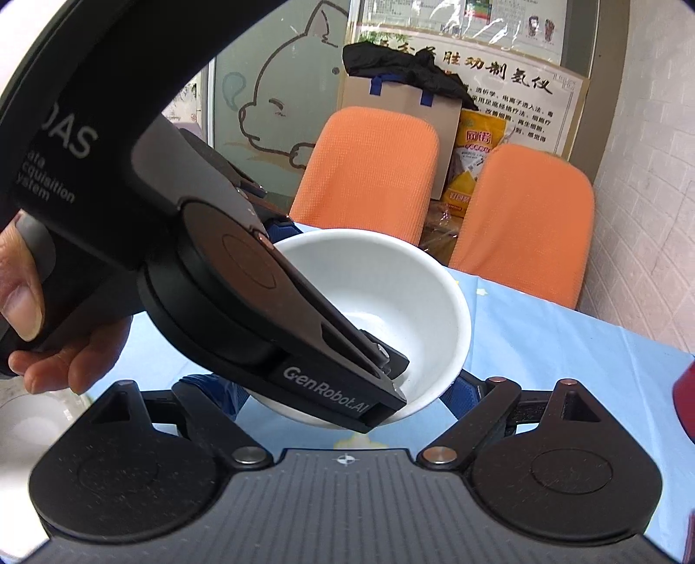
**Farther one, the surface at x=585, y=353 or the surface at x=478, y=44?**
The surface at x=478, y=44.

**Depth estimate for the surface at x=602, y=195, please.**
0.873 m.

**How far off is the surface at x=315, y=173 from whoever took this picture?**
0.869 m.

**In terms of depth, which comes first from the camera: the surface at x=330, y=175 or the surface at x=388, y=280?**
The surface at x=388, y=280.

